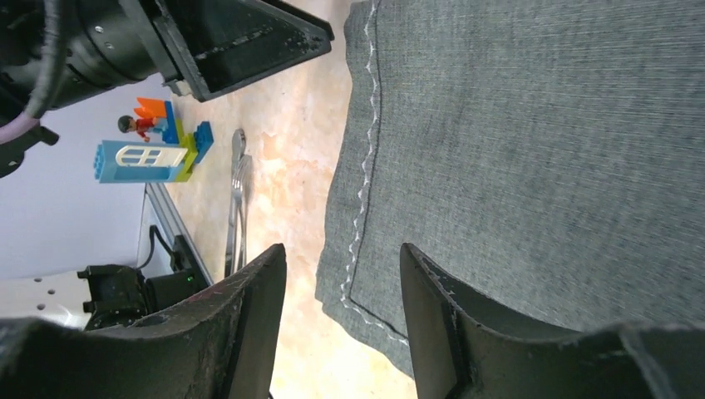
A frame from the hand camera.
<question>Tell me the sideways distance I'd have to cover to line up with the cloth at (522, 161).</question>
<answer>Roughly 0.093 meters right.</answer>
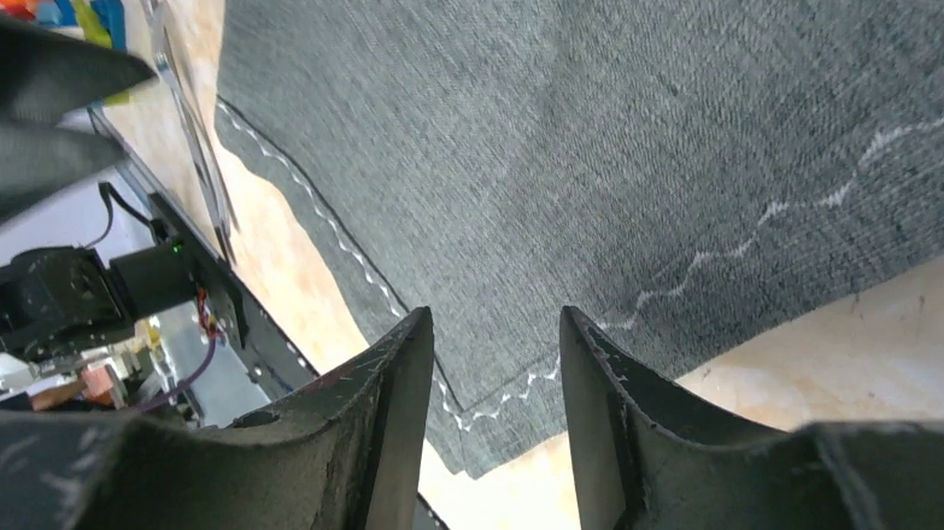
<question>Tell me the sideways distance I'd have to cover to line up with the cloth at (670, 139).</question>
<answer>Roughly 0.044 meters right.</answer>
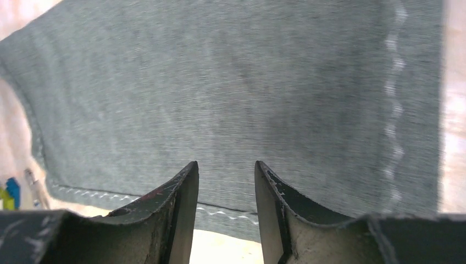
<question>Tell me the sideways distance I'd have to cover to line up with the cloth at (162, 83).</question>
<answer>Roughly 0.059 meters left.</answer>
